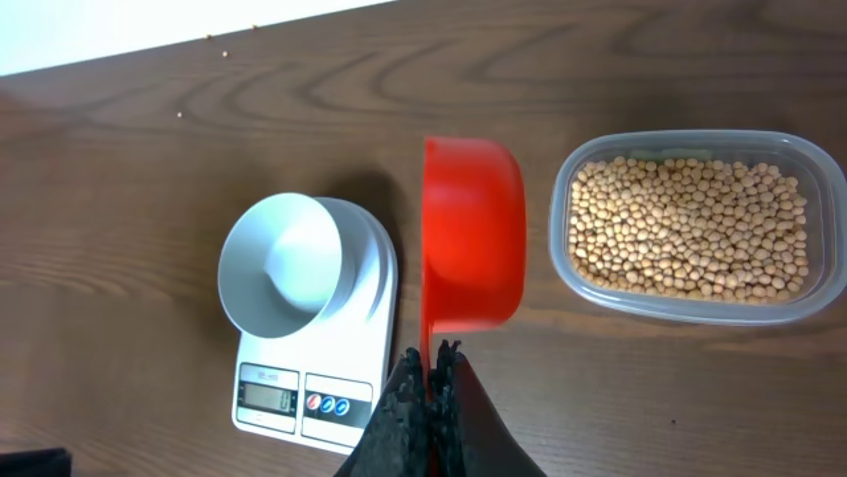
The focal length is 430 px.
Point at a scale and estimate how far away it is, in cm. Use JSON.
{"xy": [310, 372], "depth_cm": 38.1}
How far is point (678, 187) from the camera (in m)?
0.286
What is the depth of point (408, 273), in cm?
39.5
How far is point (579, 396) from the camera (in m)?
0.325
